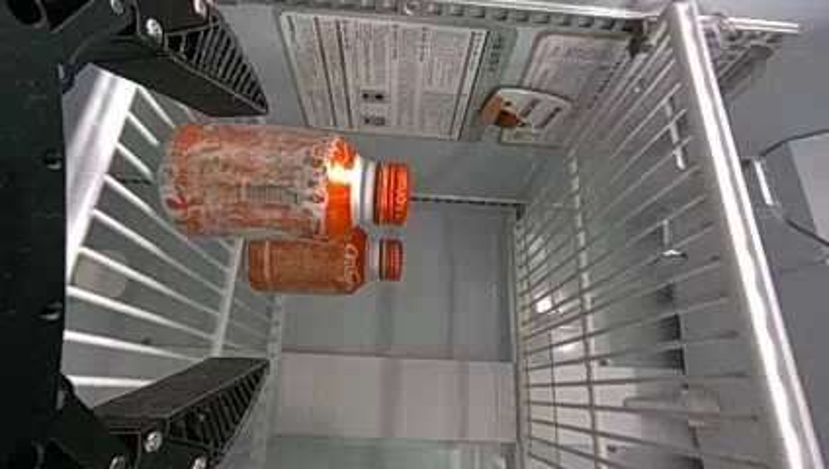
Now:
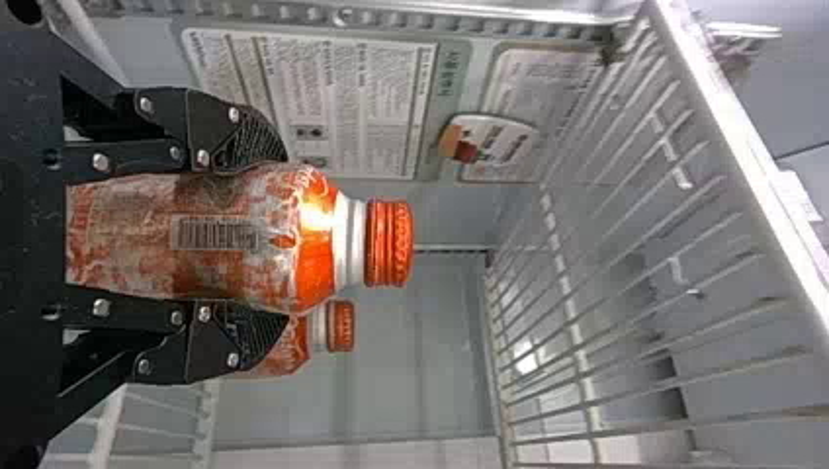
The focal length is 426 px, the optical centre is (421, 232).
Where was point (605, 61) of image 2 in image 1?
[632, 51]
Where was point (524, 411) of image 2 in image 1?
[538, 343]
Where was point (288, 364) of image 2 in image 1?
[349, 286]
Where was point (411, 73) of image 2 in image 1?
[464, 52]
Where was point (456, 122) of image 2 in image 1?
[499, 94]
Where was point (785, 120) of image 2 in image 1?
[807, 103]
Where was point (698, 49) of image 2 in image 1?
[702, 56]
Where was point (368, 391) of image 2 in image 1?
[407, 317]
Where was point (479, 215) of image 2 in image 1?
[514, 173]
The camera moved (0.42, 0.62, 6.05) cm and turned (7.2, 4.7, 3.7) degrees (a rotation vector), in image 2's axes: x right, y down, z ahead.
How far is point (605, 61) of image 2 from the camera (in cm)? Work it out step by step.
Match in image 1: (632, 51)
Lens distortion: small
With the camera's turn undone = (632, 51) rotated by (-7.2, -4.7, -3.7) degrees = (573, 105)
Disparity in y = 105 - 61 = 44 px
Pixels from centre = 105 - 232 = -127 px
Depth = (focal length * move down - pixels from centre * move ahead) / disparity = (426 * 0.62 - (-127) * 6.05) / 44 = (264.12 - (-768.35)) / 44 = 1032.47 / 44 = 23.5 cm
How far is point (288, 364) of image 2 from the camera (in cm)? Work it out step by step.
Match in image 1: (349, 286)
Lens distortion: small
With the camera's turn undone = (349, 286) rotated by (-7.2, -4.7, -3.7) degrees = (316, 349)
Disparity in x = 316 - 288 = 28 px
Pixels from centre = 316 - 421 = -105 px
Depth = (focal length * move right - pixels from centre * move ahead) / disparity = (426 * 0.42 - (-105) * 6.05) / 28 = (178.92 - (-635.25)) / 28 = 814.17 / 28 = 29.1 cm
